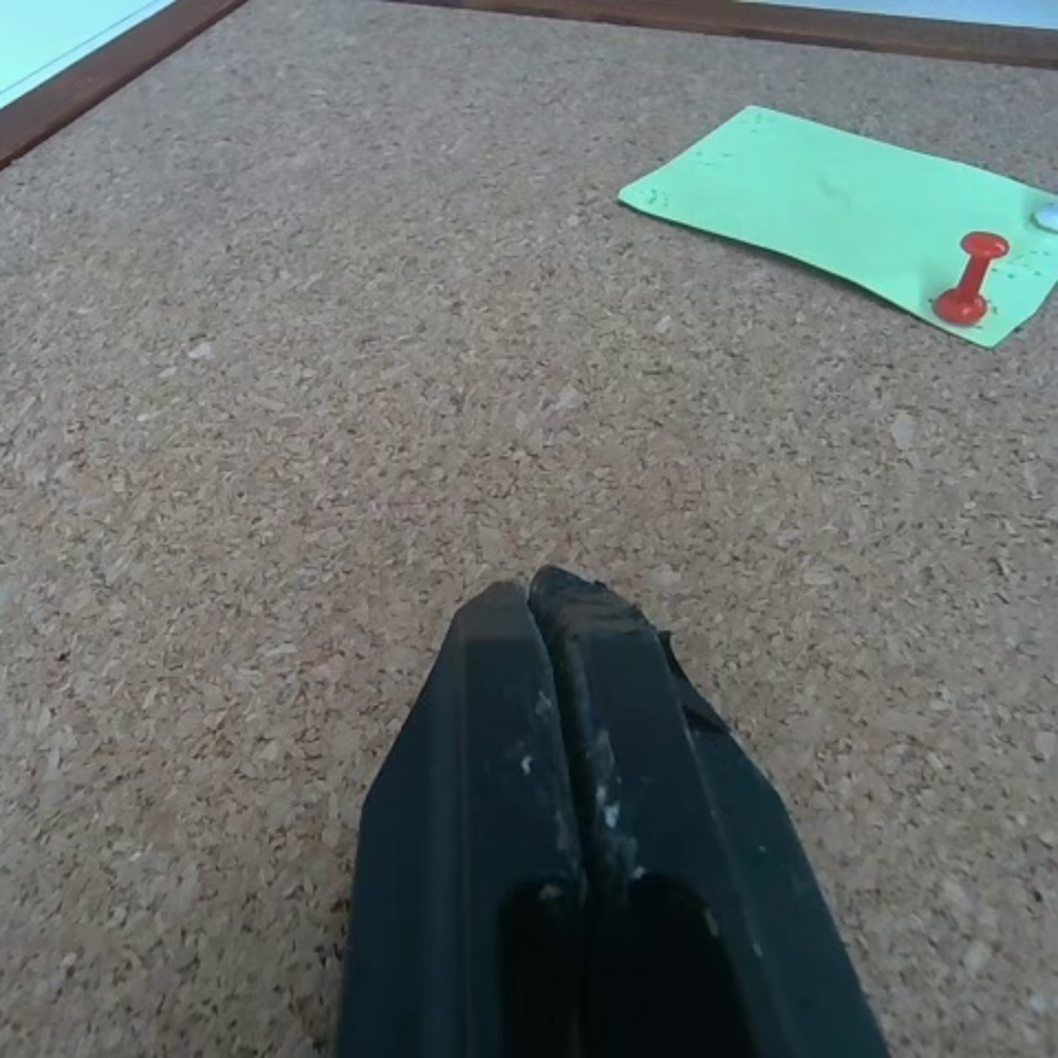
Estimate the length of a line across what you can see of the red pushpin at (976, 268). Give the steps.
Physical size: about 1.5 cm
Opposite edges: (953, 322), (992, 233)
Apparent size = sqrt((992 - 953)^2 + (322 - 233)^2) = 97 px
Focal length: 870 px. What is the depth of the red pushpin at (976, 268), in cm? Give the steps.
Depth = focal length * physical size / apparent size = 870 * 1.5 / 97 = 13.5 cm
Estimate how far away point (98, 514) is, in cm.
12.3
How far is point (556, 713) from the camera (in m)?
0.072
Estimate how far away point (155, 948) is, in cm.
8.6
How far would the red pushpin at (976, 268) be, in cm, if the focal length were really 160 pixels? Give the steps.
Depth = focal length * physical size / apparent size = 160 * 1.5 / 97 = 2.5 cm
